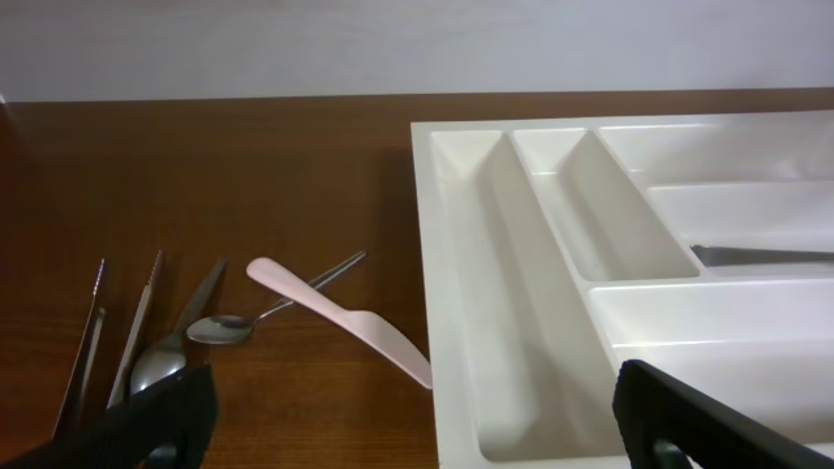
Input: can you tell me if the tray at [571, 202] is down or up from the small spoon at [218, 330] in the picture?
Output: up
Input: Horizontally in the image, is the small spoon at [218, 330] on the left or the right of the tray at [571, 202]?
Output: left
